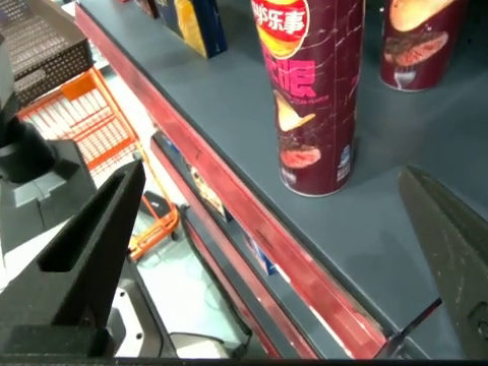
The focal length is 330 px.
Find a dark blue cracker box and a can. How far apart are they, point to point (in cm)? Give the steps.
Dark blue cracker box: pixel (188, 15), depth ≈ 46.7 cm
Can: pixel (424, 21), depth ≈ 31.5 cm
Gap across the image ≈ 26.5 cm
Depth gap = 46.7 - 31.5 = 15.2 cm
Total distance = √(gap across the image² + depth gap²) = √(26.5² + 15.2²) = 30.5 cm
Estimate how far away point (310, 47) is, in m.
0.193
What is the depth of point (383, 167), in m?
0.310
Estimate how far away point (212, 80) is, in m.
0.453
